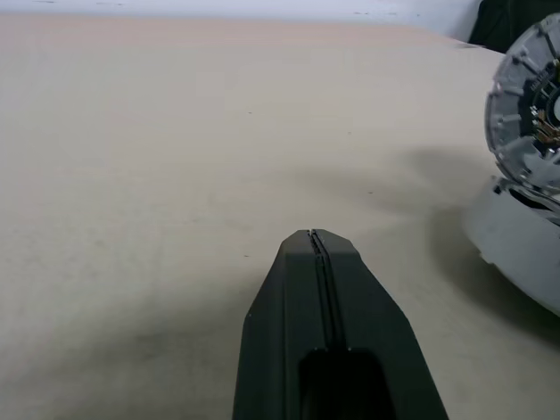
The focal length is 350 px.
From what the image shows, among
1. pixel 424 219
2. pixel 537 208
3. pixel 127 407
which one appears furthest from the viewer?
pixel 424 219

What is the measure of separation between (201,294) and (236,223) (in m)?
0.048

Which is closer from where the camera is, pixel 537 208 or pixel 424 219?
pixel 537 208

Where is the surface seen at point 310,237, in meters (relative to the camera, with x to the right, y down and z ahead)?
(0.008, 0.007, 0.086)

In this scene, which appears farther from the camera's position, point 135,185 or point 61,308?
point 135,185

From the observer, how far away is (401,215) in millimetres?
189

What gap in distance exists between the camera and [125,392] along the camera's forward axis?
10.2 cm

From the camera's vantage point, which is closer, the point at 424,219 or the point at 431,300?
the point at 431,300

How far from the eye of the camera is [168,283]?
0.137 m

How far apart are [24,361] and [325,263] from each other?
0.331 ft

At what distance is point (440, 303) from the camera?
0.144 meters

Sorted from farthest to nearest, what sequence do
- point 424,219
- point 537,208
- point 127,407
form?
point 424,219 > point 537,208 > point 127,407

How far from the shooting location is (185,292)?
13.4cm

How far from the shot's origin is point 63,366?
10.7 centimetres

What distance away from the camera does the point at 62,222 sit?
160 mm

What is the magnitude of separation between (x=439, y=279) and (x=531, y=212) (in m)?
0.046

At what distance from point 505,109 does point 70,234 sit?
0.204 m

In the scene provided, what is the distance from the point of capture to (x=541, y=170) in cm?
14.4

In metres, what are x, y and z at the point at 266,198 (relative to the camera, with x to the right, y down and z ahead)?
(-0.008, -0.006, 0.194)

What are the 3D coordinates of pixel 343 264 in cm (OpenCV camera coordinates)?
(1.3, 1.1, 7.3)

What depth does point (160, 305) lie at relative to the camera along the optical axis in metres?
0.128

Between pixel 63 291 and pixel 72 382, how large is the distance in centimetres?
3.8

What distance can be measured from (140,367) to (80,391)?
17 mm
